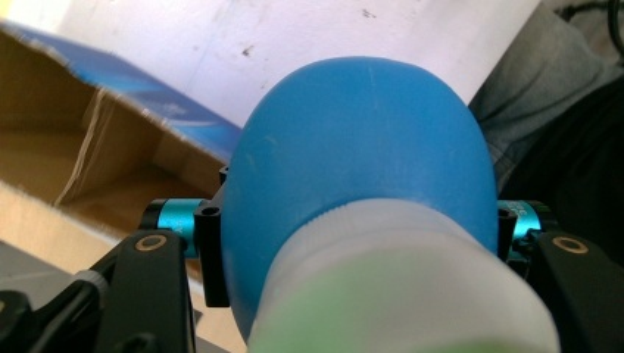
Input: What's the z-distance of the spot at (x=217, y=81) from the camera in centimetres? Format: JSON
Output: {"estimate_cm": 37}
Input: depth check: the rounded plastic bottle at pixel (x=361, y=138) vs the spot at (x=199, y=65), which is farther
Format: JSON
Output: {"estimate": "spot at (x=199, y=65)"}
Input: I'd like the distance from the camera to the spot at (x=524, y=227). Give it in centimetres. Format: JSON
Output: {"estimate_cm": 10}
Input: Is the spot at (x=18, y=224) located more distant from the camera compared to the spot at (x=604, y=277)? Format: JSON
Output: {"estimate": true}
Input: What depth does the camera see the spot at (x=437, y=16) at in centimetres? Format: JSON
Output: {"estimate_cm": 36}
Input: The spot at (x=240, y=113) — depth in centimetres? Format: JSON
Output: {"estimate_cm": 38}
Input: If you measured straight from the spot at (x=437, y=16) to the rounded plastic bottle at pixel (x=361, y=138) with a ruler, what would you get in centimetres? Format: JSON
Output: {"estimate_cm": 36}
